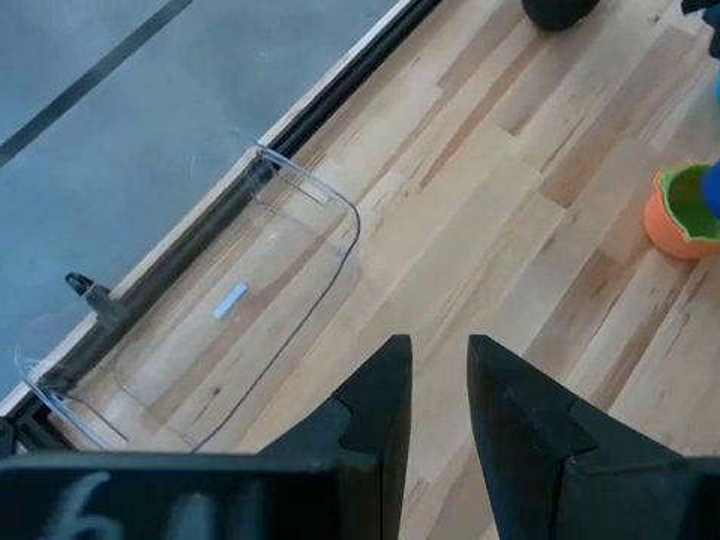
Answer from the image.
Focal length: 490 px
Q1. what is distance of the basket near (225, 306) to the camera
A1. 491 millimeters

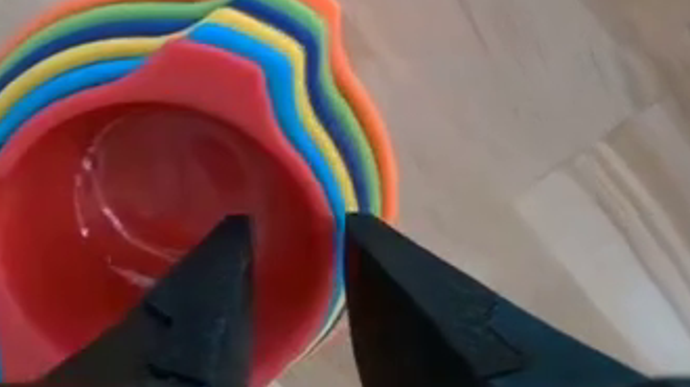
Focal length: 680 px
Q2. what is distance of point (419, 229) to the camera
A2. 193 millimeters

